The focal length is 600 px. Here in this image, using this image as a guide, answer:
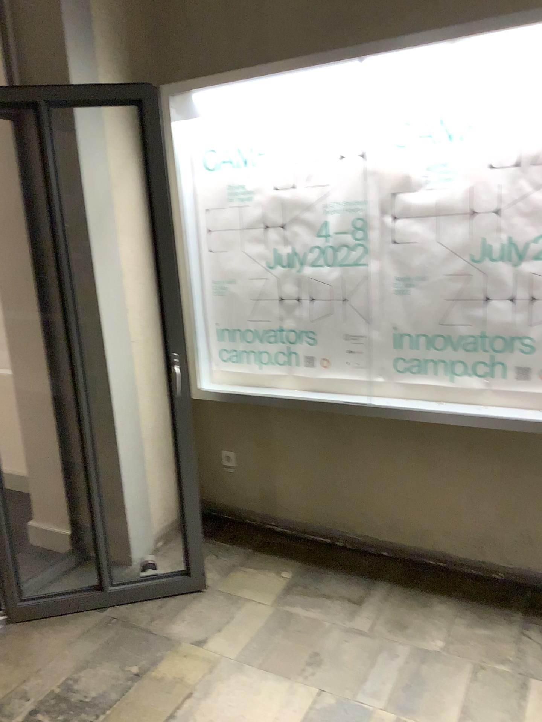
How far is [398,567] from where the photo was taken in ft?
9.04

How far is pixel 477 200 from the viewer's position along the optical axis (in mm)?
2332

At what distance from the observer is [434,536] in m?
2.75

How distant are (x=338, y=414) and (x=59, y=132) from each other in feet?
5.53

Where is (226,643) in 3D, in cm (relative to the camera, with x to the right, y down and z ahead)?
(-17, 112, 231)

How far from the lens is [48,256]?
2.32m

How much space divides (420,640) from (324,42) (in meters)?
2.43

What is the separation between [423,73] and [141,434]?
77.6 inches

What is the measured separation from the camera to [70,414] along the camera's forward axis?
251cm

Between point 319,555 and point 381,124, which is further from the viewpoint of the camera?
point 319,555

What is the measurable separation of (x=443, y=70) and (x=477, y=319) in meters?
0.95

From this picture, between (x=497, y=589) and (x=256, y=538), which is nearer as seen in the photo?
(x=497, y=589)

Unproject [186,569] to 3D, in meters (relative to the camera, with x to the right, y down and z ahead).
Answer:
(-0.37, 0.95, 2.64)

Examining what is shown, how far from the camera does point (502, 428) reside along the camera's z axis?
2.40m

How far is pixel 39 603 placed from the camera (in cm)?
252

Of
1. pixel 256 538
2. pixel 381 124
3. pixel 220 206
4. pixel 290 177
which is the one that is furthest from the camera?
pixel 256 538

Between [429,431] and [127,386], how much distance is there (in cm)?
140

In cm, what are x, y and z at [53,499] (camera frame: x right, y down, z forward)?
(-113, 76, 313)

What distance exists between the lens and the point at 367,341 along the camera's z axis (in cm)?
268

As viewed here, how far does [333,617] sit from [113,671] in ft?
2.85

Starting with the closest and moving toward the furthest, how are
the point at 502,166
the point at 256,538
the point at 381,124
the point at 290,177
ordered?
1. the point at 502,166
2. the point at 381,124
3. the point at 290,177
4. the point at 256,538

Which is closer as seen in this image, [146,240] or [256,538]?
[146,240]

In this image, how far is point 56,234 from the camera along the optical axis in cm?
229
